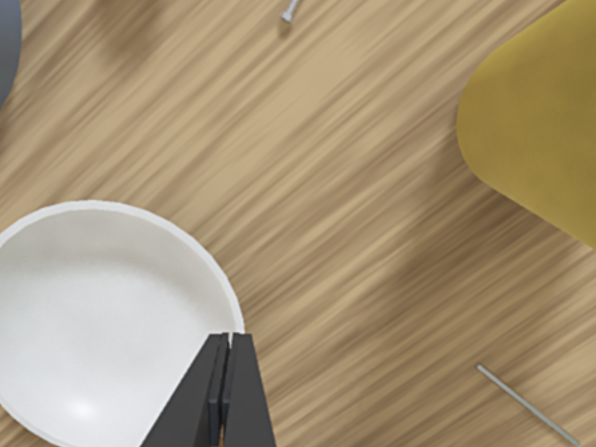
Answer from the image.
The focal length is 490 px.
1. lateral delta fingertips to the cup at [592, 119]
right: 0.068 m
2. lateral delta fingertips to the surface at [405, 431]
right: 0.074 m
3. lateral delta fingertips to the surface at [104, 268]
left: 0.056 m
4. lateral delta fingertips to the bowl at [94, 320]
left: 0.062 m
